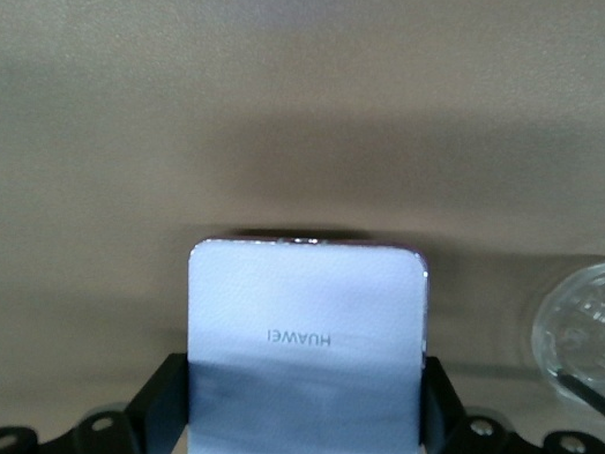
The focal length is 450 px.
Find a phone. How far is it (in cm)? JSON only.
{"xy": [307, 326], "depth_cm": 13.6}
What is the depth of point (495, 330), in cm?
17.6
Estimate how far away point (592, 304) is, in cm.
17.5
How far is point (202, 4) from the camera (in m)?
0.141
